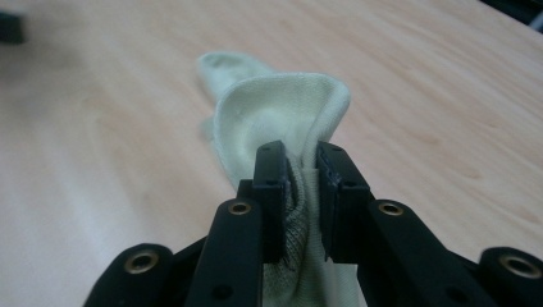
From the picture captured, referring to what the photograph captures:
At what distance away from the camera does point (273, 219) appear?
0.078 metres

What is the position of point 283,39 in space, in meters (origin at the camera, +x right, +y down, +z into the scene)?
(0.014, -0.128, 0.310)

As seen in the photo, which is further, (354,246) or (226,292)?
(354,246)

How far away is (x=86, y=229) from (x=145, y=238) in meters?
0.042

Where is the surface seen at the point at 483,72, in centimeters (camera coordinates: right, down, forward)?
(23.6, -9.0, 30.7)

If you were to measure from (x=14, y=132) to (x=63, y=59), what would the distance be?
0.088 meters

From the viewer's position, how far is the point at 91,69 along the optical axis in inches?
10.53

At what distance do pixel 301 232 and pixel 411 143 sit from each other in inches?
7.84

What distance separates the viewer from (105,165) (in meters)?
0.218

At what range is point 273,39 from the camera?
1.013ft

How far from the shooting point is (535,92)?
0.971 ft

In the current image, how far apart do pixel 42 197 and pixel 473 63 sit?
43.4cm

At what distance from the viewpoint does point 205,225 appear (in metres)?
0.200

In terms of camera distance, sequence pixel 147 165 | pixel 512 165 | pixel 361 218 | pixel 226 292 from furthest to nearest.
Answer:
1. pixel 512 165
2. pixel 147 165
3. pixel 361 218
4. pixel 226 292

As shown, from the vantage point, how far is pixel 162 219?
0.200 meters

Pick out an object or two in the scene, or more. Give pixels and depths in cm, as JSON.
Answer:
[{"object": "pale green cotton sock", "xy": [282, 109], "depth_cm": 12.8}, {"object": "table", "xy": [96, 159], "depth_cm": 22.0}]

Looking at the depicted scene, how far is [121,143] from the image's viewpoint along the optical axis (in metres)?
0.228

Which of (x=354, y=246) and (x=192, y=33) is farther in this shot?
(x=192, y=33)
